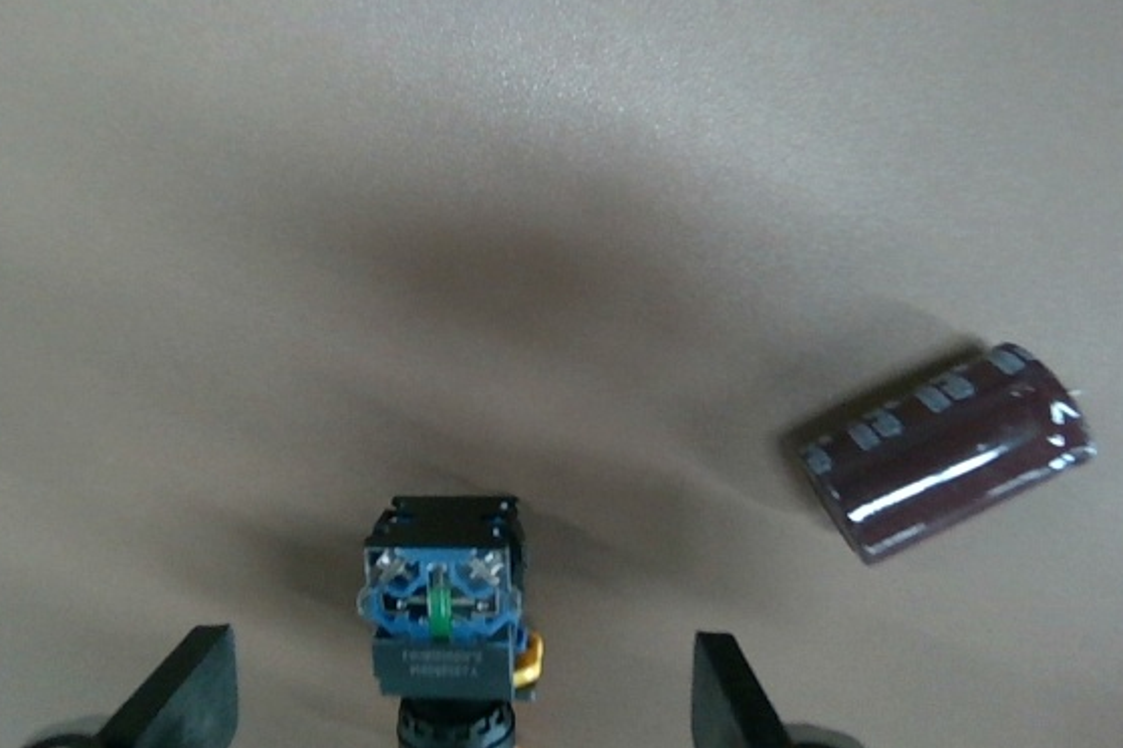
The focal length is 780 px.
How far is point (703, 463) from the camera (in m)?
0.190
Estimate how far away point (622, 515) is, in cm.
19.5
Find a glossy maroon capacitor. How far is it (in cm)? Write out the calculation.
Pixel: (948, 455)
Endpoints: (820, 502), (1063, 385)
Apparent size = √((1063 - 820)² + (502 - 385)²) = 270 px
True size ≈ 5.3 cm
Depth = focal length × true size / apparent size = 780 × 5.3 / 270 = 15.3 cm
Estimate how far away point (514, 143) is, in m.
0.174
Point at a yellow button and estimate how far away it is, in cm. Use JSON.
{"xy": [455, 670], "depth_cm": 17.6}
